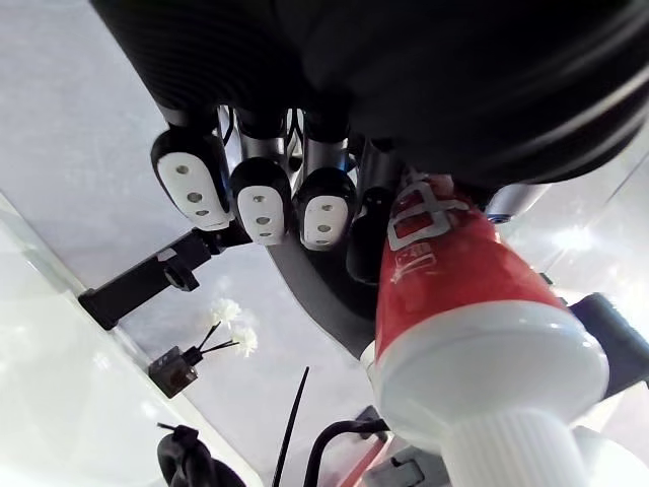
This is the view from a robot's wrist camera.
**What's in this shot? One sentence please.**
A black robotic hand with pale finger pads is next to a red and white container, with white flowers in a small dark vase and some black hardware on a pale surface behind.

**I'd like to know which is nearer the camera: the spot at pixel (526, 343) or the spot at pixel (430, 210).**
spot at pixel (526, 343)

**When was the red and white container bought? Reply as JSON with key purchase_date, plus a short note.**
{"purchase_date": null, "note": "can't tell from a photo"}

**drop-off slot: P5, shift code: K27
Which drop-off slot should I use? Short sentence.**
Use drop-off slot P5.

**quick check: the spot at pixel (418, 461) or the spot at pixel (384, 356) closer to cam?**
spot at pixel (384, 356)

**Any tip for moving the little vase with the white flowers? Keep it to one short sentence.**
Grip it by the dark base and keep clear of the thin stems.

